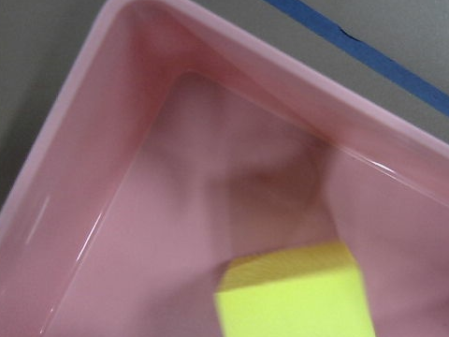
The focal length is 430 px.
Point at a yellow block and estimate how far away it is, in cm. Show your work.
Position in the image: (296, 322)
Edges: (224, 336), (367, 311)
Apparent size = sqrt((367 - 224)^2 + (336 - 311)^2) = 145 px
Actual size ≈ 6.0 cm
Depth = focal length * actual size / apparent size = 430 * 6.0 / 145 = 17.8 cm
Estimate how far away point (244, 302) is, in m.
0.177
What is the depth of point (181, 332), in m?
0.238
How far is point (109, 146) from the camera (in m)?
0.189
